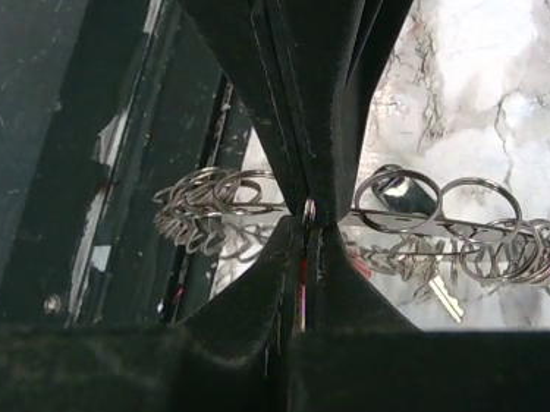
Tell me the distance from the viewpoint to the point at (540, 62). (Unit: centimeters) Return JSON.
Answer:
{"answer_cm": 30.4}
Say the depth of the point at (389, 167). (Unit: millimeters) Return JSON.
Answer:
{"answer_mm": 323}
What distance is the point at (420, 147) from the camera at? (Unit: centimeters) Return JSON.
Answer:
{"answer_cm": 32.1}
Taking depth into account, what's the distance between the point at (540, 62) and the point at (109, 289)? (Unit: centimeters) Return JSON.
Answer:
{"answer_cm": 29.4}
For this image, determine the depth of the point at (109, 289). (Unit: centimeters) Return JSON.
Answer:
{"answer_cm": 37.8}
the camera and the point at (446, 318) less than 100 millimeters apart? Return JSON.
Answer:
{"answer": false}
